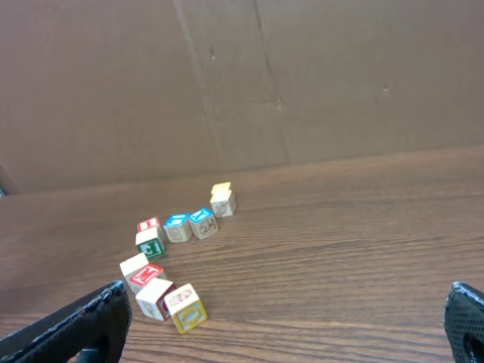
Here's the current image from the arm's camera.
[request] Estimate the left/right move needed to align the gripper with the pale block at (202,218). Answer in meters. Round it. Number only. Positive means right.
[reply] -0.12
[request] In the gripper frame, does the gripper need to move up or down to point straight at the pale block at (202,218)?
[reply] down
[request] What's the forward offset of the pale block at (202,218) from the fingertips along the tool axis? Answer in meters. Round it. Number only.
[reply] 0.33
